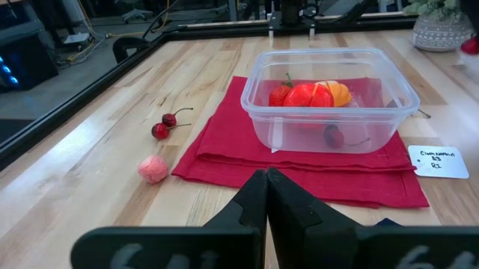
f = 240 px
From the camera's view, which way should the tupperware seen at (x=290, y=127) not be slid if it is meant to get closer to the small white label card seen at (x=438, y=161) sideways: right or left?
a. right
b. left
b
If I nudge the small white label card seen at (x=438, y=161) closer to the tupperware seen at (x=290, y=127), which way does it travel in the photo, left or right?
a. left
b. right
a
